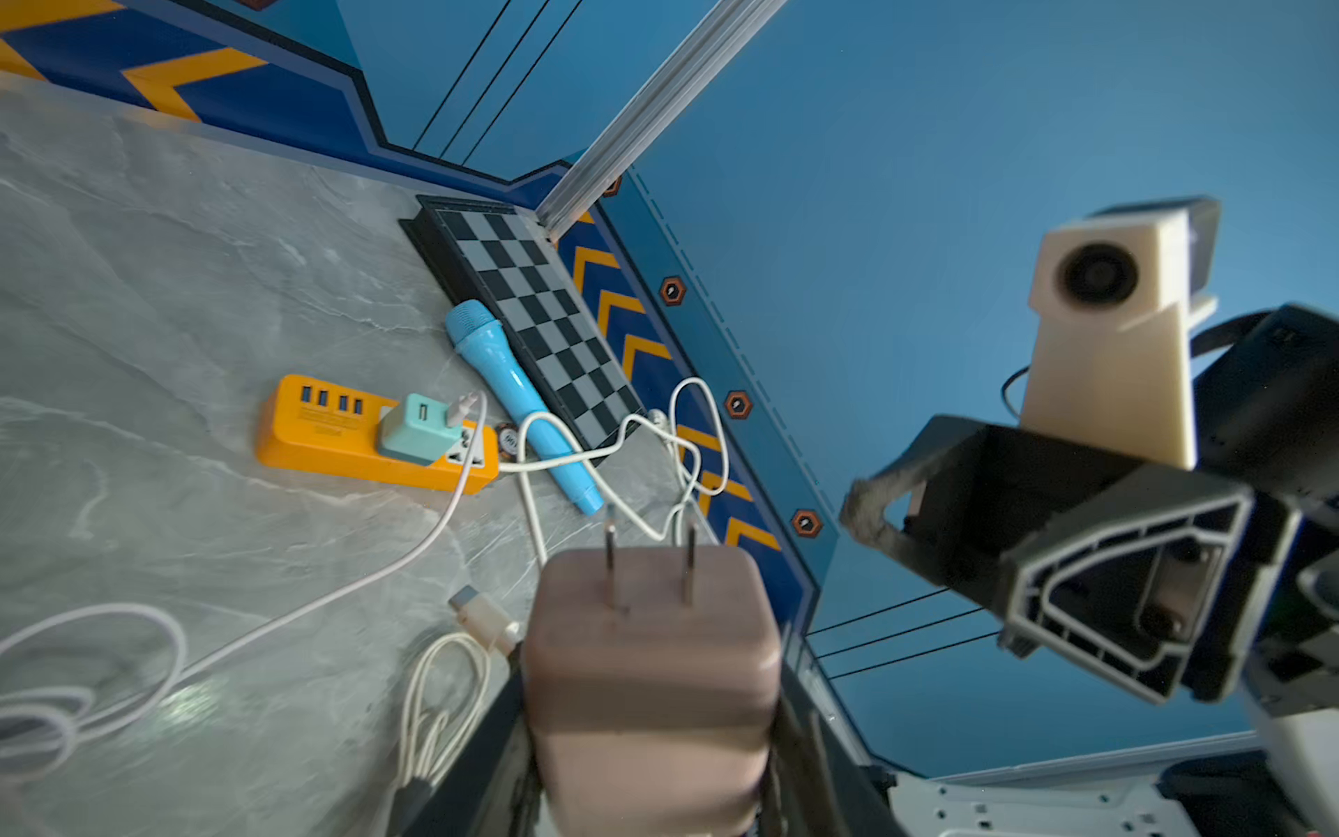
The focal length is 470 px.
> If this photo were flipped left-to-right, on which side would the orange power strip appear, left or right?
right
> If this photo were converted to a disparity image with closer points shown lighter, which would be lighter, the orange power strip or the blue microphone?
the orange power strip
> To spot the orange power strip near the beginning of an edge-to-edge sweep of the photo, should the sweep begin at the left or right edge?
left
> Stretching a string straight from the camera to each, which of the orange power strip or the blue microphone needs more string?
the blue microphone
